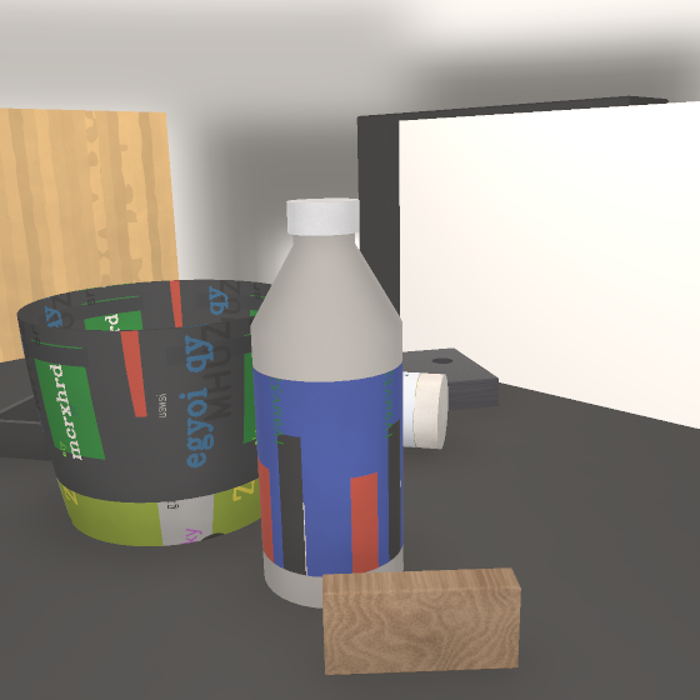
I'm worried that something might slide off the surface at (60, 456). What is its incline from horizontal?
81°
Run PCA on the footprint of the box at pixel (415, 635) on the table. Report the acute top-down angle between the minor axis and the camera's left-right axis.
89°
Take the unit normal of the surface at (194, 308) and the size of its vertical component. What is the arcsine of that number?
4°
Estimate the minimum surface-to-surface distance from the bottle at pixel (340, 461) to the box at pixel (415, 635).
1.2 inches
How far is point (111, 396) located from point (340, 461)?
4.6 inches
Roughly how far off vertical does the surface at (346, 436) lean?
0°
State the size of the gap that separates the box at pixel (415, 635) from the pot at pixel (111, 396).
4.2 inches
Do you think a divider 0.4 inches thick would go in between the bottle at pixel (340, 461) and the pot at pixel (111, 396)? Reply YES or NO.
YES
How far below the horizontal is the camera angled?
14°
